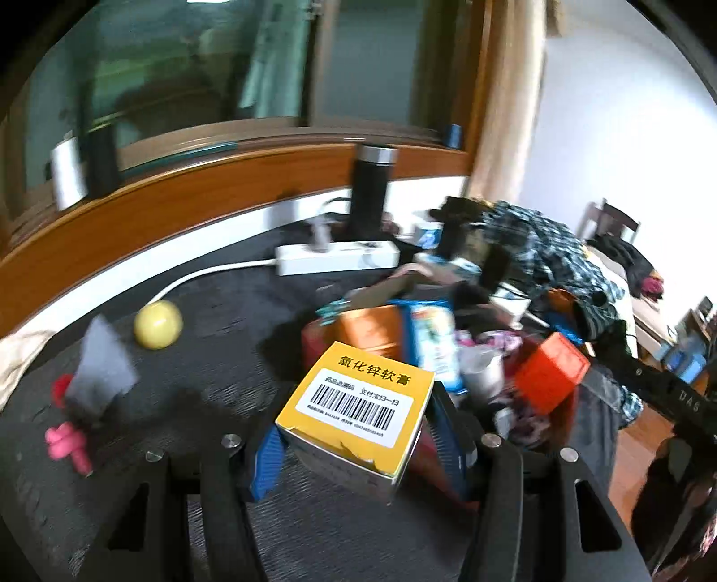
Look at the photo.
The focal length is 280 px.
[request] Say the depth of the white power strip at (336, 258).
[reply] Looking through the camera, the white power strip at (336, 258) is about 16.3 in away.
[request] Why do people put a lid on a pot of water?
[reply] A lid keeps the heat in, so the water boils sooner.
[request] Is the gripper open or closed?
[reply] Closed around a box
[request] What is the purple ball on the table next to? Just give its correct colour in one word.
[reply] Yellow
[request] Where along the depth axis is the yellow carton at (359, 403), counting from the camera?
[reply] The distance between the lens and the yellow carton at (359, 403) is 3.4 in.
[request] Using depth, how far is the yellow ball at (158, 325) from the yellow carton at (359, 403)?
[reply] The segment joining the yellow ball at (158, 325) and the yellow carton at (359, 403) has a length of 10.7 in.
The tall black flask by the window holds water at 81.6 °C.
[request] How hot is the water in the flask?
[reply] The water in the flask is at 81.6 °C.
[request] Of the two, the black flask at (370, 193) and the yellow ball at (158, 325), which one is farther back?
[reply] Looking at the black flask at (370, 193) and the yellow ball at (158, 325), the one further back is the black flask.
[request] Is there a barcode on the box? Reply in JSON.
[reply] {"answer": "yes"}
